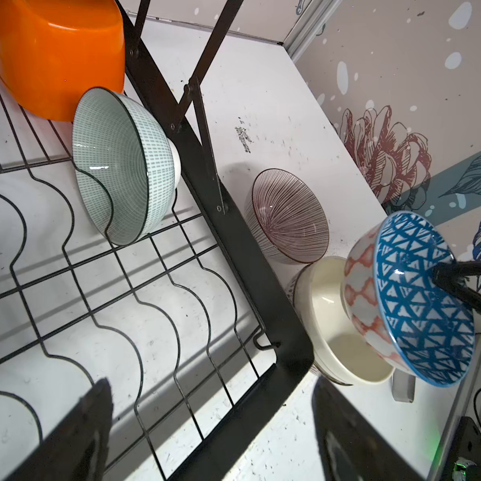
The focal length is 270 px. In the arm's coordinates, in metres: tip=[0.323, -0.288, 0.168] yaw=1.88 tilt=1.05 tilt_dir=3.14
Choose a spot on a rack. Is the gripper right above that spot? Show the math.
Rack: at (251, 267)
Going straight down, the gripper lands at: (118, 395)
Gap right in the picture ≈ 0.100 m
Gap up in the picture ≈ 0.100 m
Picture right, in the arm's axes = (cos(yaw), sin(yaw)) = (cos(1.88), sin(1.88)) = (-0.304, 0.953)
Picture up, in the arm's axes = (-sin(yaw), cos(yaw)) = (-0.953, -0.304)
Move = gap right × picture right + gap up × picture up = 0.100 × (-0.304, 0.953) + 0.100 × (-0.953, -0.304) = (-0.126, 0.065) m
Target = tip + move = (0.323, -0.288) + (-0.126, 0.065) = (0.197, -0.223) m
Distance to move = √((-0.126)² + 0.065²) = 0.142 m
Lined up (within 0.02 m)? 0.142 ≥ 0.02, so no
